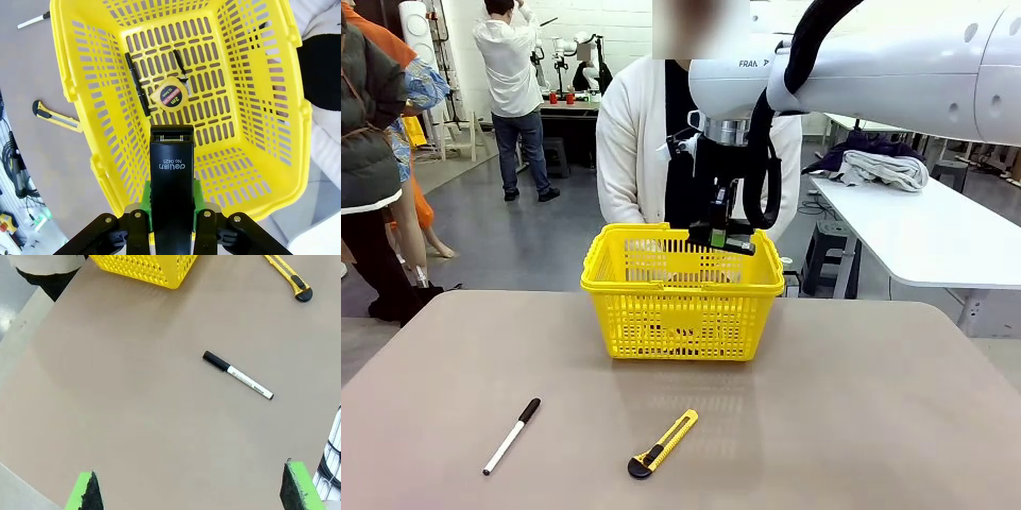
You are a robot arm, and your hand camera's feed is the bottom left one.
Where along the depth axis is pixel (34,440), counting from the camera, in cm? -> 57.0 cm
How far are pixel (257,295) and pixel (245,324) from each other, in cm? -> 7.0 cm
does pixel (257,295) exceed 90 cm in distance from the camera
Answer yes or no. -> No
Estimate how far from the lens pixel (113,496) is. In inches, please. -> 20.0 in
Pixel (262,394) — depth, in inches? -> 20.5 in
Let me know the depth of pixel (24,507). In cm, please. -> 142.2 cm
